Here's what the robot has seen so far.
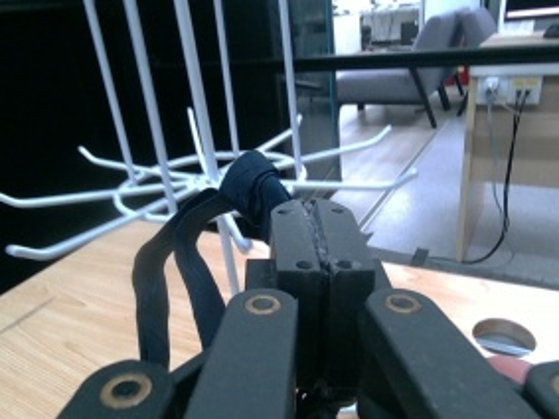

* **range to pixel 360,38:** 461 centimeters
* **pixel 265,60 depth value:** 119 centimeters
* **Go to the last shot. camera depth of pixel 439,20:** 299 centimeters
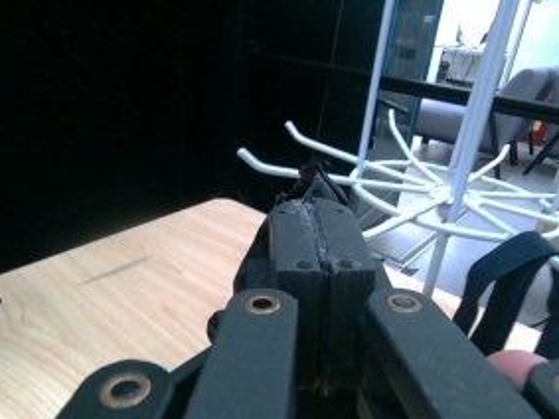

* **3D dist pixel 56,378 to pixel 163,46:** 111 centimeters
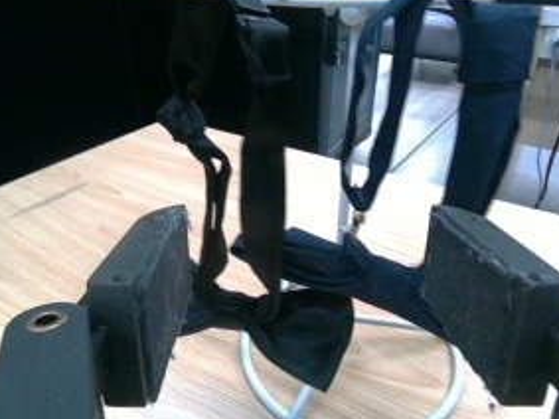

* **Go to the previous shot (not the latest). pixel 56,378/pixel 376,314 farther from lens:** pixel 56,378
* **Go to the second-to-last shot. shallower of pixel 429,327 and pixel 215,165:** pixel 429,327
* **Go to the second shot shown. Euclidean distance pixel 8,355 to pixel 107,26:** 97 centimeters
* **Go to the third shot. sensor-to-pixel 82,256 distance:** 35 centimeters
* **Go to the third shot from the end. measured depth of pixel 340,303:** 8 centimeters
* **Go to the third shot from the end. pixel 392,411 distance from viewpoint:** 7 centimeters
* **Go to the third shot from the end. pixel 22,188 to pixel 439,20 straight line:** 286 centimeters
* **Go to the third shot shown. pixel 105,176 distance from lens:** 48 centimeters
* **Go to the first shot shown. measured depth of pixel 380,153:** 275 centimeters
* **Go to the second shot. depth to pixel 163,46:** 124 centimeters
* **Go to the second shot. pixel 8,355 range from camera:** 35 centimeters
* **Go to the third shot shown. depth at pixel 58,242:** 37 centimeters
